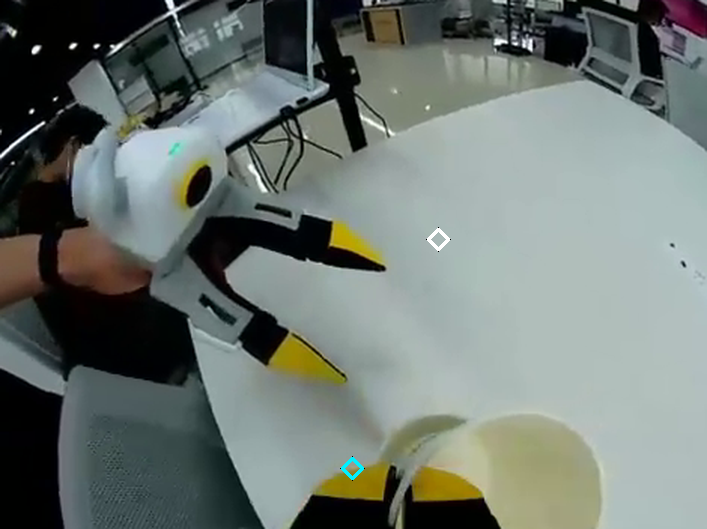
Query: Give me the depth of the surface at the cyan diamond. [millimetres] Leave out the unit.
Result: 236
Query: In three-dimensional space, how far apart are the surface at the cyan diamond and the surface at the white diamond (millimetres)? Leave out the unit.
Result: 272
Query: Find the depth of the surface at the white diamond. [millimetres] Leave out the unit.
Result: 374
